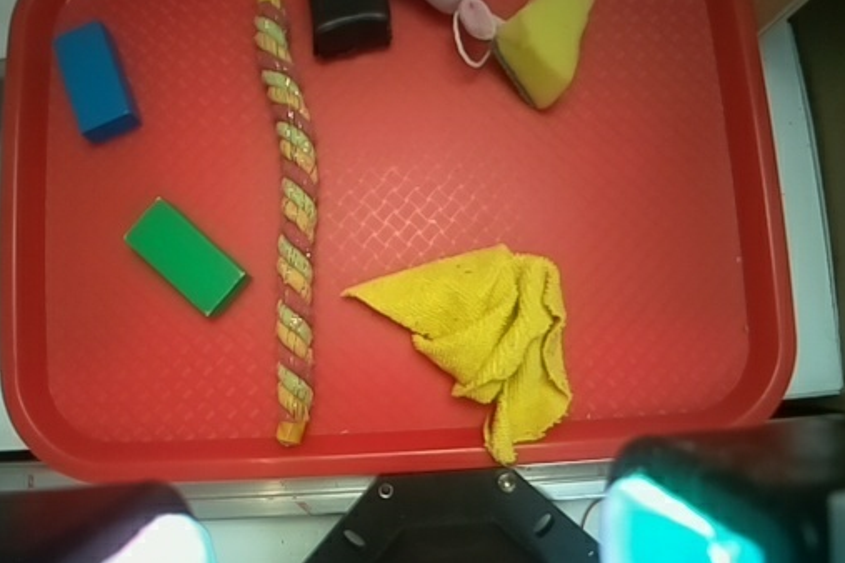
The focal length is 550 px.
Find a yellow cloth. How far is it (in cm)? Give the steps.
Location: (480, 333)
Endpoints: (433, 262), (567, 408)
Span in the image = √((567 - 433)² + (408 - 262)²) = 198 px
Real span ≈ 10.6 cm
Depth = focal length × real span / span in the image = 550 × 10.6 / 198 = 29.4 cm
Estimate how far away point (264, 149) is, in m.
0.313
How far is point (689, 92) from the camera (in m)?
0.317
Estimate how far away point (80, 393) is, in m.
0.303
